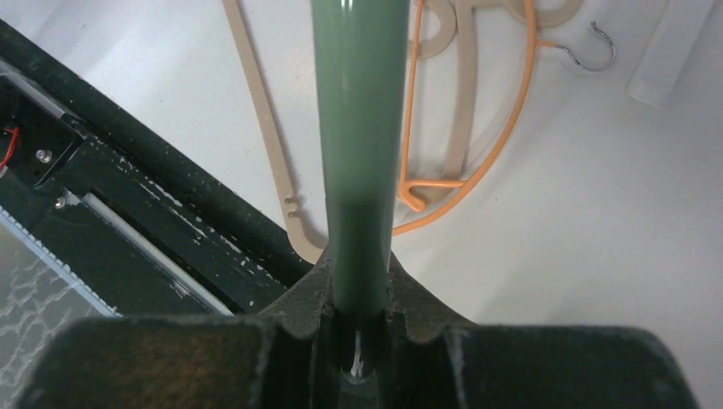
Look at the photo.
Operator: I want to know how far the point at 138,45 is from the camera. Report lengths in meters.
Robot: The point at 138,45 sits 0.410m from the camera.
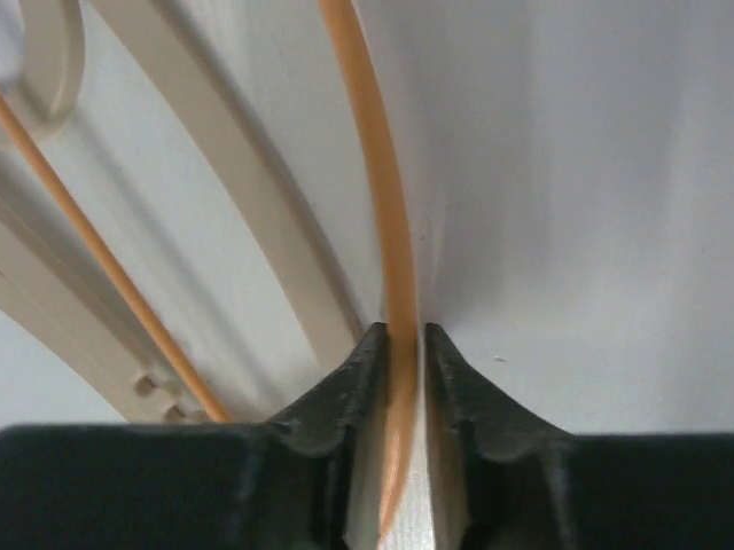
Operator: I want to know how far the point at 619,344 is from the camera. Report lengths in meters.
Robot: The point at 619,344 sits 0.134m from the camera.
